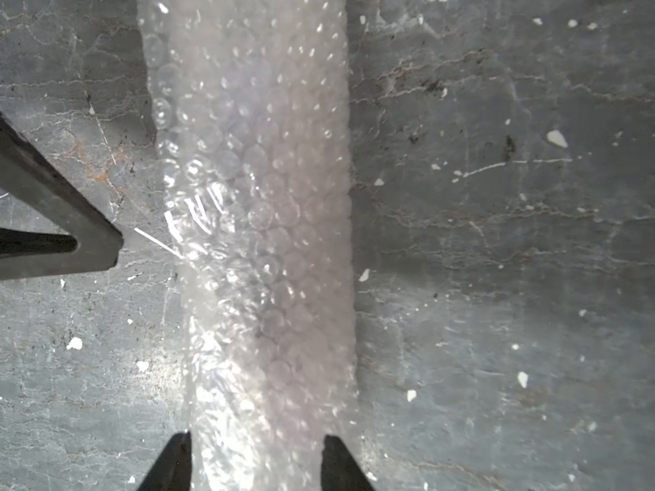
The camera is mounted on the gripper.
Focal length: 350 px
The bench seen at 532,266 appears at a camera distance of 185 mm.
The surface at 454,291 appears at a camera distance of 187 mm.
The surface at 462,85 appears at a camera distance of 184 mm.
The surface at 104,172 appears at a camera distance of 195 mm.
